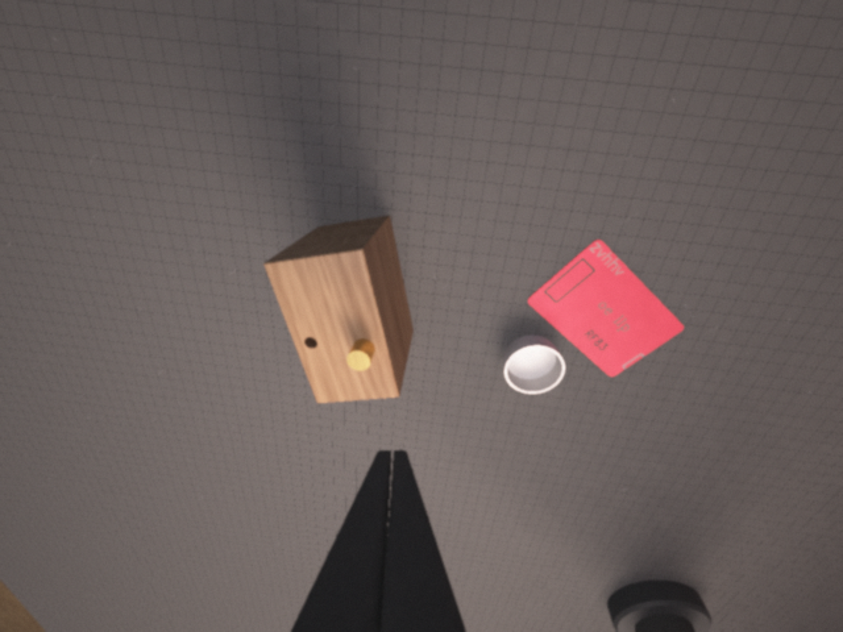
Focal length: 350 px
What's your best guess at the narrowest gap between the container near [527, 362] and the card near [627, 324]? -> 0.9 cm
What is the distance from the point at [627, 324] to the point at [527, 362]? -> 6.6 cm
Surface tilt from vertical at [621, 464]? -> 90°
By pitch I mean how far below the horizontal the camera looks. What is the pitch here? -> 62°
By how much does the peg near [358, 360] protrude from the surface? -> 1.1 cm
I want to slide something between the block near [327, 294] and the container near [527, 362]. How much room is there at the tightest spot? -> 6.3 cm
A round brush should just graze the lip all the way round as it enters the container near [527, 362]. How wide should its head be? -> 3.5 cm
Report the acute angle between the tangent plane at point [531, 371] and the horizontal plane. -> 2°
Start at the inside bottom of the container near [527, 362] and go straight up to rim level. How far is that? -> 1.3 cm
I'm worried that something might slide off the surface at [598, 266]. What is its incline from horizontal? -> 0°
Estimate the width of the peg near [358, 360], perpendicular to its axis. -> 1.1 cm
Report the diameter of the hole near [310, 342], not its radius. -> 0.6 cm
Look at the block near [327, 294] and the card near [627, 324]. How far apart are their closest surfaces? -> 7.6 cm
